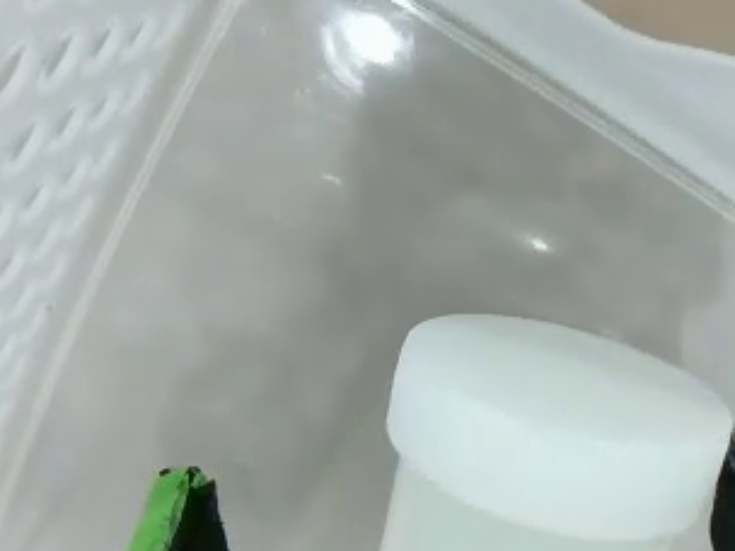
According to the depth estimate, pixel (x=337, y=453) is 17.1cm from the camera.
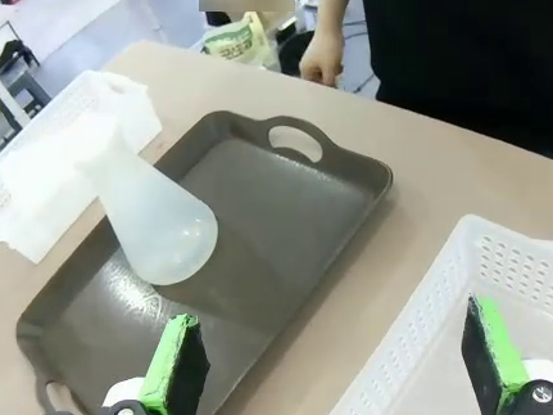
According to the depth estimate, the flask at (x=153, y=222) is 42.0cm from the camera.
